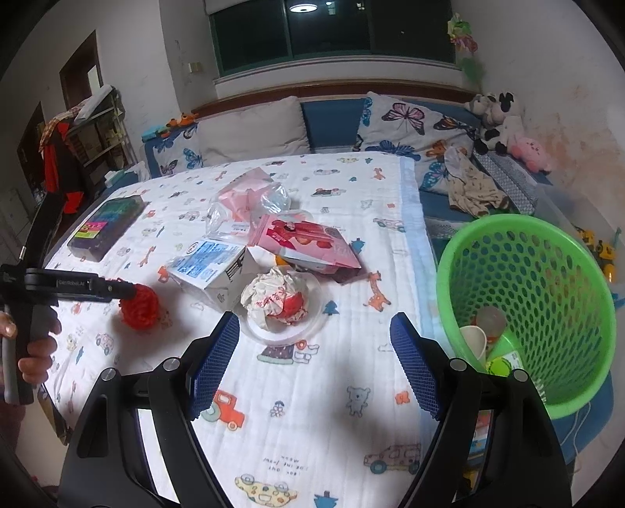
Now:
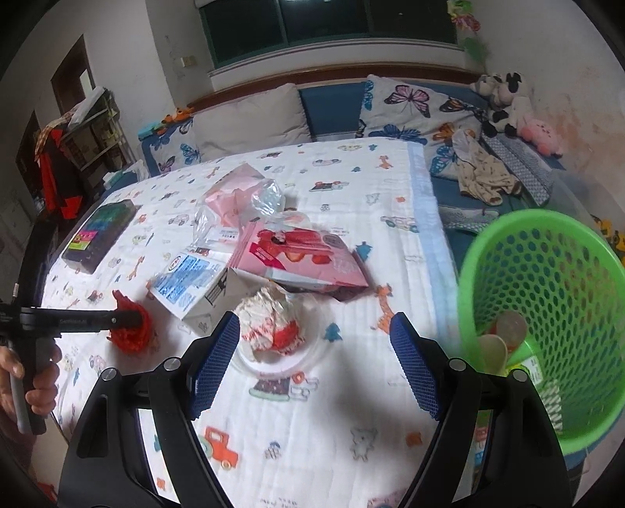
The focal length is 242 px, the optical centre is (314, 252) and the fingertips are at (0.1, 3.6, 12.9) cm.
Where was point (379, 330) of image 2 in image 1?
[370, 307]
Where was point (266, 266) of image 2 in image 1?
[281, 246]
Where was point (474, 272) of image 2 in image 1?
[451, 261]
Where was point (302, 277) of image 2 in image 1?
[309, 257]
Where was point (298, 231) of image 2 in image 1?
[305, 223]
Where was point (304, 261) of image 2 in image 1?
[311, 245]
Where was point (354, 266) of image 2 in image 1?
[350, 253]
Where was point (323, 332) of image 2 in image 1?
[323, 307]
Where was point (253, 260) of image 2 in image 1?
[270, 240]
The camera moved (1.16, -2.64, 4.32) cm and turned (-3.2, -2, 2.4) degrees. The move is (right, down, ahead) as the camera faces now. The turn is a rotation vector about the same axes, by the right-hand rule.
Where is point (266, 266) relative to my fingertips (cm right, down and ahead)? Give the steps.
Same point in image 1: (281, 246)
Lens distortion: small
Without the rotation = (281, 246) rotated by (3.2, 2, -2.4) degrees = (289, 234)
Disparity in y = 234 − 266 = -32 px
Pixels from centre = 234 − 252 = -18 px
Depth = (focal length × move down − pixels from centre × move ahead) ÷ disparity = (242 × (-2.64) − (-18) × 4.32) ÷ (-32) = (-638.88 − (-77.76)) ÷ (-32) = -561.12 ÷ (-32) = 17.5 cm
Right of the camera = (x − centre x) × depth ÷ focal length = (266 − 314) × 17.5 ÷ 242 = -3.5 cm
Down from the camera = (y − centre y) × depth ÷ focal length = (266 − 252) × 17.5 ÷ 242 = 1.0 cm
Offset = (right, down, depth) − fingertips = (-3.5, 1.0, 17.5) − (0.1, 3.6, 12.9) = (-3.6, -2.6, 4.6) cm
Between the fingers? no
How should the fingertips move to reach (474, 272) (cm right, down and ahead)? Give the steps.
Same point in image 1: (451, 261)
Lens distortion: noticeable, but triangulation still works here
Without the rotation = (451, 261) rotated by (3.2, 2, -2.4) degrees = (462, 241)
Disparity in y = 241 − 272 = -31 px
Pixels from centre = 241 − 252 = -11 px
Depth = (focal length × move down − pixels from centre × move ahead) ÷ disparity = (242 × (-2.64) − (-11) × 4.32) ÷ (-31) = (-638.88 − (-47.52)) ÷ (-31) = -591.36 ÷ (-31) = 19.1 cm
Right of the camera ≈ 15.1 cm
Down from the camera ≈ 1.9 cm
Offset = (right, down, depth) − fingertips = (15.1, 1.9, 19.1) − (0.1, 3.6, 12.9) = (15.0, -1.7, 6.2) cm
Between the fingers? no
